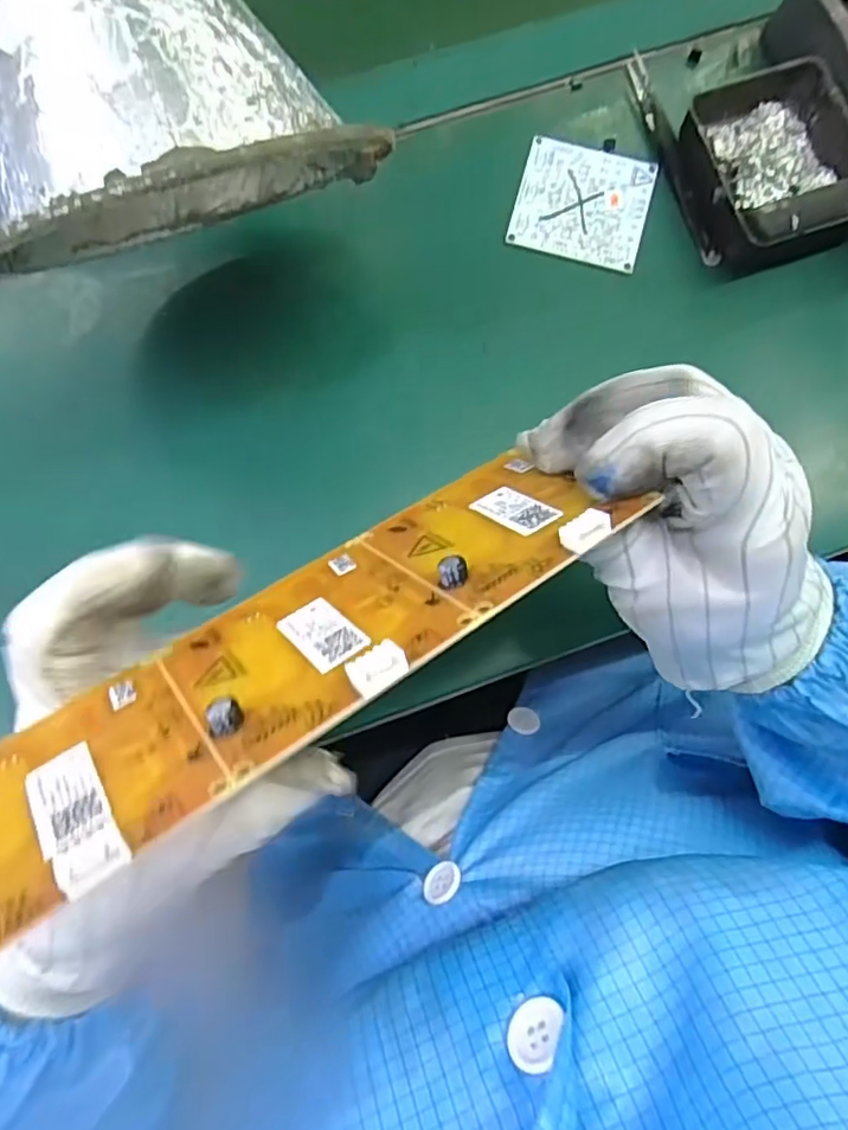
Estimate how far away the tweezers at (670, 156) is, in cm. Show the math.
Edge pixels: (687, 43), (705, 266)
Physical size across the line of sight ≈ 12.3 cm
Size in the image = √((705 - 687)² + (266 - 43)²) = 224 px
Focal length ≈ 690 px
Depth = focal length × physical size / size in the image = 690 × 12.3 / 224 = 37.9 cm
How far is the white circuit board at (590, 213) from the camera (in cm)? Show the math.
Edge pixels: (518, 188), (645, 222)
Physical size across the line of sight ≈ 7.3 cm
Size in the image = √((645 - 518)² + (222 - 188)²) = 131 px
Depth = focal length × physical size / size in the image = 690 × 7.3 / 131 = 38.5 cm
